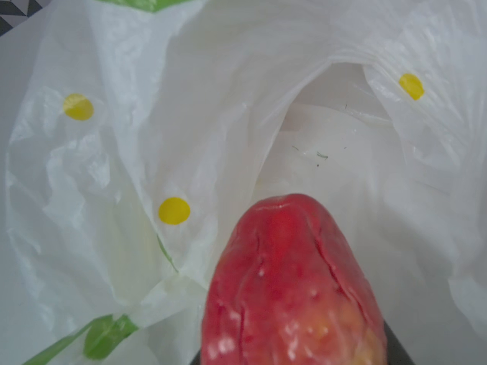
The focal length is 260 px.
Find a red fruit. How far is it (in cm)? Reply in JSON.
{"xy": [295, 339], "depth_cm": 6.2}
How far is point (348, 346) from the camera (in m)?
0.063
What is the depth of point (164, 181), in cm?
9.4
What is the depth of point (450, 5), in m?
0.078
